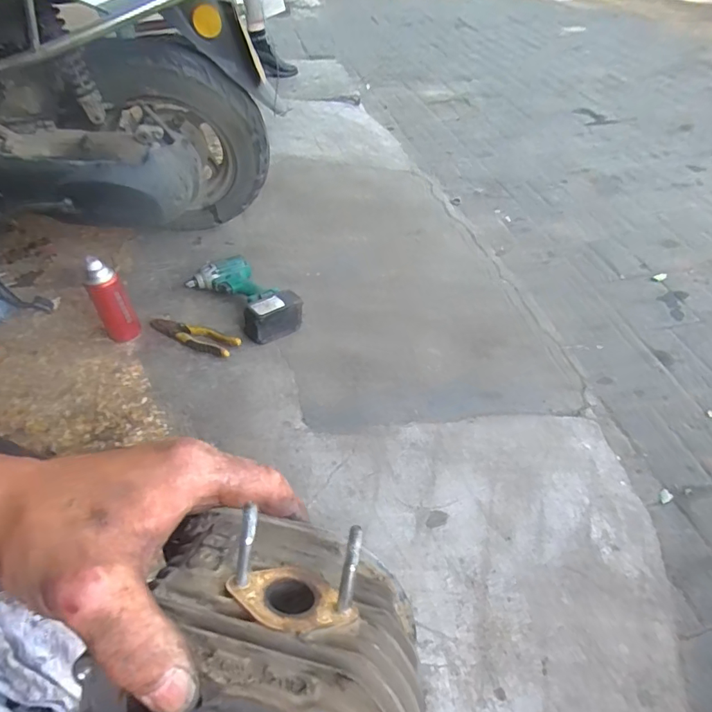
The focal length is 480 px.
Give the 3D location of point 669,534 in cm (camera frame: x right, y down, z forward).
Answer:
(54.0, 30.7, 81.8)

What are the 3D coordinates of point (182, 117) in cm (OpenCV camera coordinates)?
(-34.0, -46.7, 93.1)

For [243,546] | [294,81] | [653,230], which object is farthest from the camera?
[294,81]

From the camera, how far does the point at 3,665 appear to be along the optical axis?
20.74 inches

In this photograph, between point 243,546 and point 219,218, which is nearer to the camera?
point 243,546

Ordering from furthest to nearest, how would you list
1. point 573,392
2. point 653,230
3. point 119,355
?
point 653,230, point 573,392, point 119,355

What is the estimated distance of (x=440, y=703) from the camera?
1.813 feet

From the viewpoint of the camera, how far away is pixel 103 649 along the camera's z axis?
0.162 m

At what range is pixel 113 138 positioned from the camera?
2.925ft

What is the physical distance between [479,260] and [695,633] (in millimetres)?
915

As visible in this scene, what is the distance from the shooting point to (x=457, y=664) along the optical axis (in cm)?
58.9

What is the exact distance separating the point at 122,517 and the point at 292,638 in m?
0.081

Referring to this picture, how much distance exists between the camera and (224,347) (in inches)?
35.05

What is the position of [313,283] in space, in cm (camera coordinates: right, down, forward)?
(-9.7, -16.6, 108.5)

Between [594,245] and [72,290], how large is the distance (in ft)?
4.505

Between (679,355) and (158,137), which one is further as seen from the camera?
(679,355)

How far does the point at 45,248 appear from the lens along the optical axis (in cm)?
108.4

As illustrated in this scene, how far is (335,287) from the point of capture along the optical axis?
109.5 centimetres

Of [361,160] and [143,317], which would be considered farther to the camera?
[361,160]

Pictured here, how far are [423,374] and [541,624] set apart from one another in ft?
1.495

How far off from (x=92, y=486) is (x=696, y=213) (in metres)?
1.821

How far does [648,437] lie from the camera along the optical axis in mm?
951

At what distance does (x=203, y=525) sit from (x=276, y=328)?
698mm
